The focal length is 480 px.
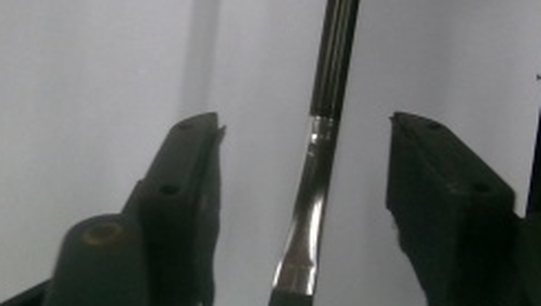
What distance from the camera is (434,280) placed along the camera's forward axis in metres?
0.083

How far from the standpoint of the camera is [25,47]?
0.147 metres

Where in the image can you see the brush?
[322, 153]

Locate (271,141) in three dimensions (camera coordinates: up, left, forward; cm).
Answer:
(0.4, 0.0, 15.9)

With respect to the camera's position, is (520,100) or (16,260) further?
(520,100)

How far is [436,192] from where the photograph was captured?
0.264 ft

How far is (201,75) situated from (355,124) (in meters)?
0.054

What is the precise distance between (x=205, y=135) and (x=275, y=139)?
0.065 m

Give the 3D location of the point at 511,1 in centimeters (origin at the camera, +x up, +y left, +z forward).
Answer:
(5.4, -8.6, 16.8)

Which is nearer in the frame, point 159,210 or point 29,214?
point 159,210

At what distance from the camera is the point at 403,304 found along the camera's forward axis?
0.166m

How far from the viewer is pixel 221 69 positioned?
6.14 inches

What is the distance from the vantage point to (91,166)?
0.494ft

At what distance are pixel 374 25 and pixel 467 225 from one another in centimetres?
10.4

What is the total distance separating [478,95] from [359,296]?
0.080 meters

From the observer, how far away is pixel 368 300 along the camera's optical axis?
0.165 metres

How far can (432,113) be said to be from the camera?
0.543 ft

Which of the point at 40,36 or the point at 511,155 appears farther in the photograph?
the point at 511,155
